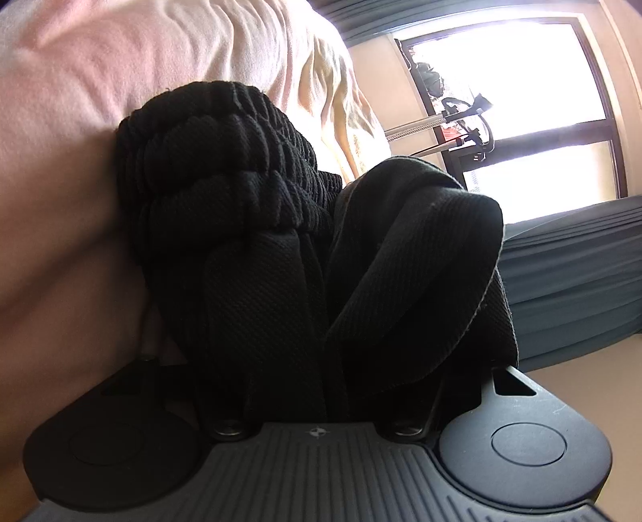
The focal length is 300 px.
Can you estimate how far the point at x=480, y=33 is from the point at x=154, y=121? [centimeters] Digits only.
208.9

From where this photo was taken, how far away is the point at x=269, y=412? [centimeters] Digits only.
6.3

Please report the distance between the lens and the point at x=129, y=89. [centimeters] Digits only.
7.3

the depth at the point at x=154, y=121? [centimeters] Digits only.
6.6

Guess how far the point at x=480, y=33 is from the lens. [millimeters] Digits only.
1213

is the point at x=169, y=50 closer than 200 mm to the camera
yes

